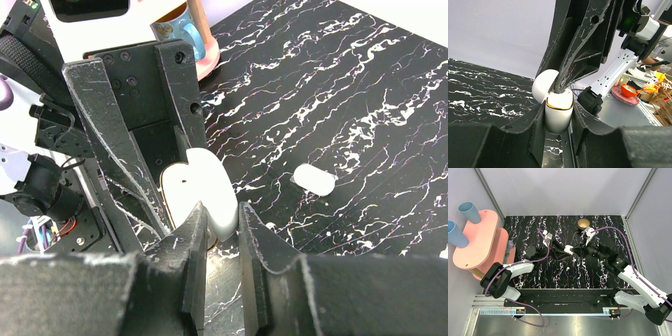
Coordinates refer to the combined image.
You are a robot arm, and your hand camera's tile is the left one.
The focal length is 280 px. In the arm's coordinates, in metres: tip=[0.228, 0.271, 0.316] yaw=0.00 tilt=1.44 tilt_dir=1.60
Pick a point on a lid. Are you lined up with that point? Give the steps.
Lid: pixel (223, 200)
Going straight down, the gripper lands at: (271, 291)
Gap right in the image: about 0.003 m
Gap up in the image: about -0.004 m
Image right, in the arm's axes = (cos(yaw), sin(yaw)) = (cos(0.00), sin(0.00)) = (1.000, 0.000)
Image up, in the arm's axes = (-sin(yaw), cos(yaw)) = (0.000, 1.000)
Move = gap right * image right + gap up * image up = 0.003 * (1.000, 0.000) + (-0.004) * (0.000, 1.000) = (0.003, -0.004) m
Target = tip + move = (0.228, 0.271) + (0.003, -0.004) = (0.231, 0.267) m
Length of the move = sqrt(0.003^2 + (-0.004)^2) = 0.005 m
Lined up (within 0.02 m)? 0.005 < 0.02, so yes
